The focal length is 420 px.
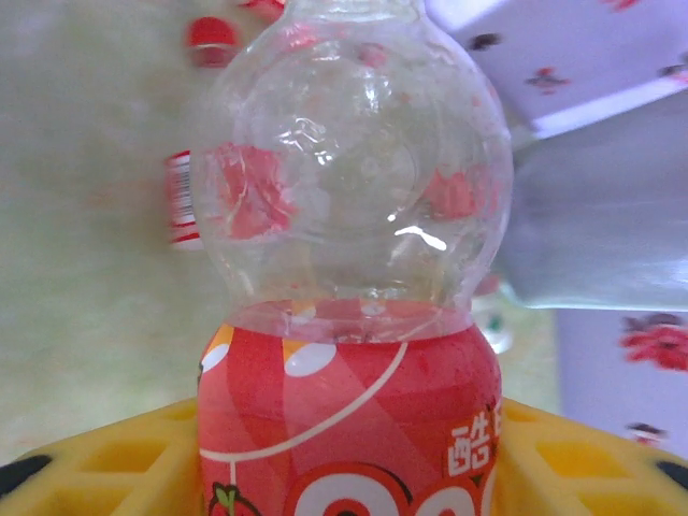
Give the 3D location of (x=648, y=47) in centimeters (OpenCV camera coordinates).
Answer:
(40.6, -28.0, 55.8)

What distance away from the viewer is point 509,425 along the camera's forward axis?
0.073 meters

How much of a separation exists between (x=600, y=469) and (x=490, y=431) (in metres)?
0.017

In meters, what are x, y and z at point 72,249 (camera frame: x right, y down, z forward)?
(-0.135, -0.004, 0.208)

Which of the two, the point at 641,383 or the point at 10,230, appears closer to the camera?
the point at 10,230

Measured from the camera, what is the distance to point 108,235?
8.68 inches

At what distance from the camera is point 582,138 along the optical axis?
0.505 metres

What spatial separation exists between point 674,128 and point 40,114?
53.4cm

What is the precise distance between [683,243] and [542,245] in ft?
0.462

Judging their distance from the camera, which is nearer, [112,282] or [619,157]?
[112,282]

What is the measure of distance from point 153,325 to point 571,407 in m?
0.689

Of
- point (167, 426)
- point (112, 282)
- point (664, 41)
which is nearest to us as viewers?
point (167, 426)

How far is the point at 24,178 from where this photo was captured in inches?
7.78

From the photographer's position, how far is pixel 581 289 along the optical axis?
541mm

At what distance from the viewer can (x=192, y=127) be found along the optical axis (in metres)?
0.264

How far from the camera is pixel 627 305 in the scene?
0.524m

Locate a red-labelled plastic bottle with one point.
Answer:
(348,214)

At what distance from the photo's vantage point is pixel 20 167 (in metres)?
0.197
